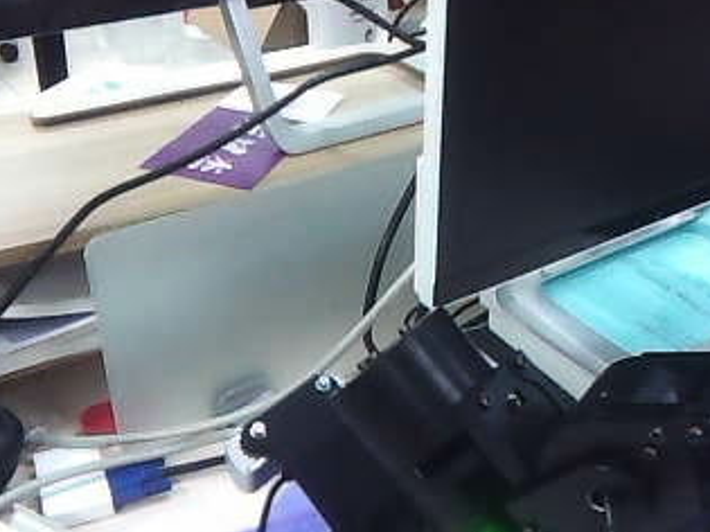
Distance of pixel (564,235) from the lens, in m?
It's 0.527 meters away.

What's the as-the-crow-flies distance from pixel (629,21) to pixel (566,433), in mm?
Around 214 millimeters.

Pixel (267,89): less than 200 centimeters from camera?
yes

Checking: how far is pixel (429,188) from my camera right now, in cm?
46.6 centimeters.

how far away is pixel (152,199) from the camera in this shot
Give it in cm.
It's 68.1 centimeters away.

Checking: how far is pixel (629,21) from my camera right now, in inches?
Somewhere near 19.0 inches.

